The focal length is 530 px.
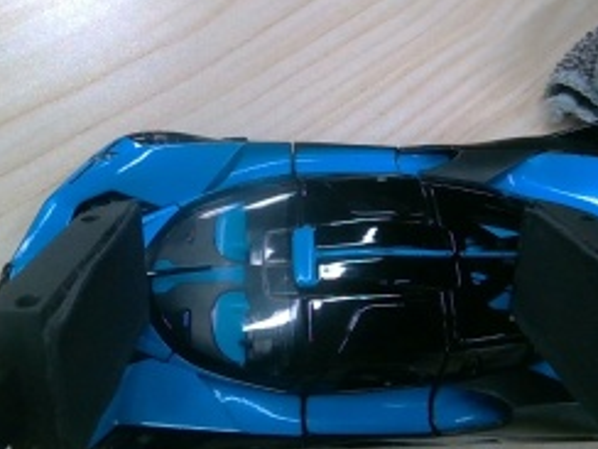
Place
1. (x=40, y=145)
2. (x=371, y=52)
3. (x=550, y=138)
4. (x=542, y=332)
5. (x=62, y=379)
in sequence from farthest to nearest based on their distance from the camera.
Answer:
(x=371, y=52)
(x=40, y=145)
(x=550, y=138)
(x=542, y=332)
(x=62, y=379)

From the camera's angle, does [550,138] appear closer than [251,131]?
Yes

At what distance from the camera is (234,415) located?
3.45 inches

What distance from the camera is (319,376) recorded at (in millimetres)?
95

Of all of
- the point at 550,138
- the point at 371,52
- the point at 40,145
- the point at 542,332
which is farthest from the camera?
the point at 371,52

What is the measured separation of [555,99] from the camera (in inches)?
6.32

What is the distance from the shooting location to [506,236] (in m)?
0.10

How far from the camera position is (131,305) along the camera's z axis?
8.4 centimetres

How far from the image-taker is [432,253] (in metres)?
0.09

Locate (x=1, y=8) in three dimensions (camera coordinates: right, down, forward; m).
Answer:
(-0.092, -0.067, 0.158)

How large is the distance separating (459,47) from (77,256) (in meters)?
0.14

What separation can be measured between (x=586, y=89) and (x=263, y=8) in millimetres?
99

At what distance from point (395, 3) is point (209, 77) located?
0.230 feet

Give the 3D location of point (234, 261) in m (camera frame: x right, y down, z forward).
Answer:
(-0.012, 0.006, 0.094)

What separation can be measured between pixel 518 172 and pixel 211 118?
8.4 centimetres

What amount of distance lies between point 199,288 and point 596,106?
0.12 meters

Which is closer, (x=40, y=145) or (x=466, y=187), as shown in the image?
(x=466, y=187)

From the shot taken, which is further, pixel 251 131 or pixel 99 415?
pixel 251 131

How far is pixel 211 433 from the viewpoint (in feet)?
0.28

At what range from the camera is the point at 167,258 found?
0.311 feet

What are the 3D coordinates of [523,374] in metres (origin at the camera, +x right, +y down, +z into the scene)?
(0.037, 0.025, 0.090)

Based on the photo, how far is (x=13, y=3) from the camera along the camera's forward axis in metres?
0.16

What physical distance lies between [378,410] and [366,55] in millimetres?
111
